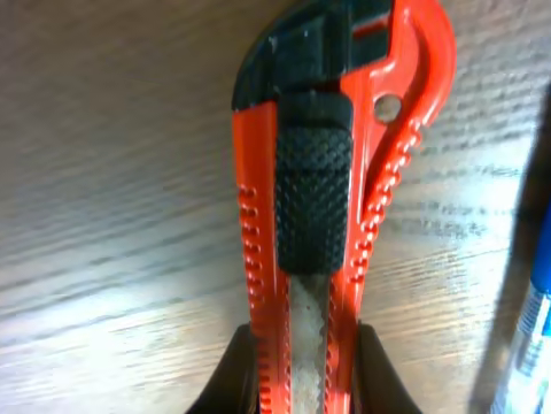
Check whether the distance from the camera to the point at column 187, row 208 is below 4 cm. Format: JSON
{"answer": false}
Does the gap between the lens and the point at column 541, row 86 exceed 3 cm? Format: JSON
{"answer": true}
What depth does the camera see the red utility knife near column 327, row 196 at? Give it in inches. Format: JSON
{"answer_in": 3}
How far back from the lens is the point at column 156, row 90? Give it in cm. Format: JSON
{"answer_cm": 8}
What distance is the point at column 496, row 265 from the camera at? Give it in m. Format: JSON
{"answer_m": 0.09}
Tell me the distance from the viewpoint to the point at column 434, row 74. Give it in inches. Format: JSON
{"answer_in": 3}
